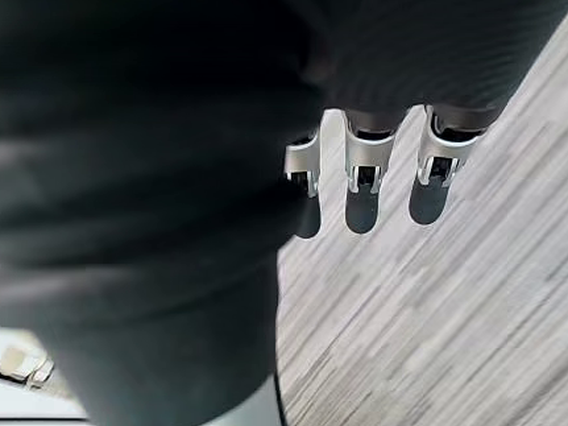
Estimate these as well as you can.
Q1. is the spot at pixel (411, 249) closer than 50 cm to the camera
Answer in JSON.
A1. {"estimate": false}

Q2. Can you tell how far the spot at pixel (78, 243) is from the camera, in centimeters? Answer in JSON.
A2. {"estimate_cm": 4.6}

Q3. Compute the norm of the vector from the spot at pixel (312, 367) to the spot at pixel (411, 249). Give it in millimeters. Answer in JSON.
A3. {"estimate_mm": 419}

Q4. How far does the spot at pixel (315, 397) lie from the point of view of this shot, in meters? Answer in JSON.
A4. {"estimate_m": 0.969}

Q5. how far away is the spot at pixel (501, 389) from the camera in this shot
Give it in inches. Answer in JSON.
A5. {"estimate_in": 23.2}

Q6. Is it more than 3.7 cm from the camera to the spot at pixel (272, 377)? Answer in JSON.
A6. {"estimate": true}

